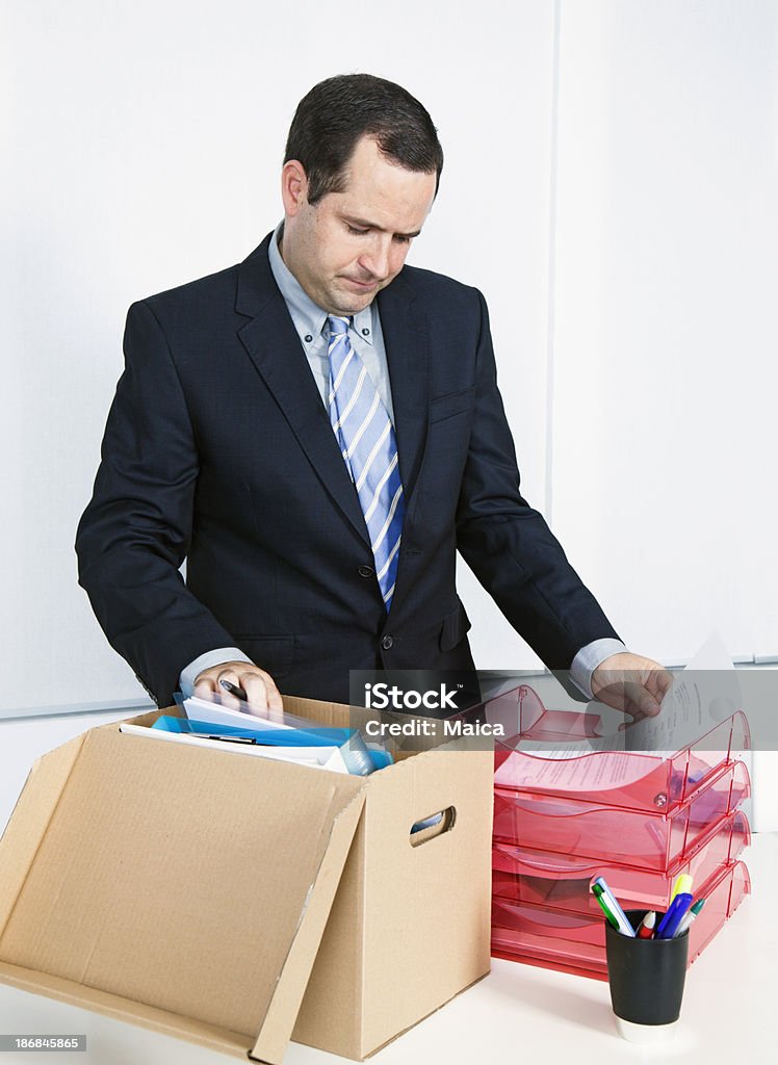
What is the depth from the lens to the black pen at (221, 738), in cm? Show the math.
Opposite edges: (185, 734), (256, 740)
Physical span parallel to the image plane: about 6.6 cm
Span in pixels = sqrt((256 - 185)^2 + (740 - 734)^2) = 71 px
Focal length: about 1190 px
Depth = focal length * physical span / span in pixels = 1190 * 6.6 / 71 = 110.6 cm
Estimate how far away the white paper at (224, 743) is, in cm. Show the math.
Opposite edges: (120, 724), (346, 766)
Physical span parallel to the image plane: about 20.3 cm
Span in pixels = sqrt((346 - 120)^2 + (766 - 724)^2) = 230 px
Depth = focal length * physical span / span in pixels = 1190 * 20.3 / 230 = 105.0 cm
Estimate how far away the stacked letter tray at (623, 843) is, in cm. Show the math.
Opposite edges: (603, 708), (603, 980)
Physical span parallel to the image plane: about 26.8 cm
Span in pixels = 980 - 708 = 272 px
Depth = focal length * physical span / span in pixels = 1190 * 26.8 / 272 = 117.2 cm
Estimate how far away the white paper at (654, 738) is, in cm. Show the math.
Opposite edges: (518, 746), (749, 733)
Physical span parallel to the image plane: about 25.2 cm
Span in pixels = sqrt((749 - 518)^2 + (746 - 733)^2) = 231 px
Depth = focal length * physical span / span in pixels = 1190 * 25.2 / 231 = 129.8 cm
